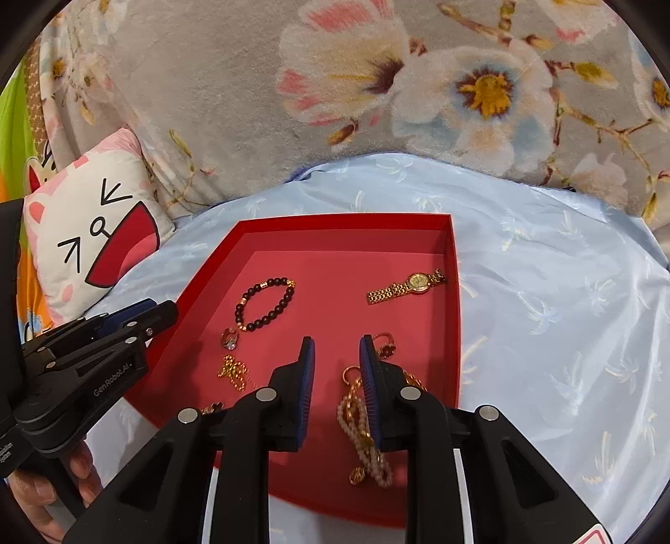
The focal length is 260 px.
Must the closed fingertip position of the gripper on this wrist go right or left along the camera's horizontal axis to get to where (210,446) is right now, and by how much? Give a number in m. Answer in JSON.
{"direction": "left", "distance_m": 0.041}

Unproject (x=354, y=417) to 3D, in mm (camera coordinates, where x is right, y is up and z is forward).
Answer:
(12, -91, 156)

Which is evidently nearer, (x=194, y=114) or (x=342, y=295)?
(x=342, y=295)

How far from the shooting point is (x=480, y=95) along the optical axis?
20.4 cm

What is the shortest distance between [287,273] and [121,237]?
1.194ft

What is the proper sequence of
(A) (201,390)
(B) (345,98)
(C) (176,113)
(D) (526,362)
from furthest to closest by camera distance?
(C) (176,113) > (B) (345,98) > (A) (201,390) > (D) (526,362)

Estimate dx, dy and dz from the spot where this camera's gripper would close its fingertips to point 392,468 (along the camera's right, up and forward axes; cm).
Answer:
(3.4, -8.3, 0.2)

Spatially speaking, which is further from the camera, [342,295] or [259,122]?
[259,122]

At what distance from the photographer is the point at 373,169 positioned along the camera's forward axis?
31.8 centimetres

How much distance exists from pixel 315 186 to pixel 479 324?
0.898 ft

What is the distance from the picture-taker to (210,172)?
40.2cm

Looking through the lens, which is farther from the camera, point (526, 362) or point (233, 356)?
point (233, 356)

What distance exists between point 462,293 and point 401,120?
0.222 metres

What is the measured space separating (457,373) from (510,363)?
0.082 meters

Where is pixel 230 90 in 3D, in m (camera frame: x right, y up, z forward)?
(-0.149, 0.269, 0.270)

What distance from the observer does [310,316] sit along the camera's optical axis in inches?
9.27

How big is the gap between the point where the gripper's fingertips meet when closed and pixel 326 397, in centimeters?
7.1

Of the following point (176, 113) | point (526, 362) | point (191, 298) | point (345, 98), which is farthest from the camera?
point (176, 113)

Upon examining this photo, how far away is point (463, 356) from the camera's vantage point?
179mm

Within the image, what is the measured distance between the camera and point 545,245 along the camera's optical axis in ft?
0.671

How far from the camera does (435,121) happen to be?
0.849 ft

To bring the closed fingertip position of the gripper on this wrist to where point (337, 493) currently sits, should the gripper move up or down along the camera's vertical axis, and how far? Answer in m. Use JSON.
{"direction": "down", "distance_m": 0.100}

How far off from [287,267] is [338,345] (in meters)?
0.120

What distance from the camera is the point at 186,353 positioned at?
0.224m

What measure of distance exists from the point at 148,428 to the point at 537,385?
34.2 centimetres

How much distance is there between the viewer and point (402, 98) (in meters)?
0.245

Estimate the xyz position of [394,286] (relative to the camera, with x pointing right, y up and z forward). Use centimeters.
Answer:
(5.2, -0.5, 22.9)
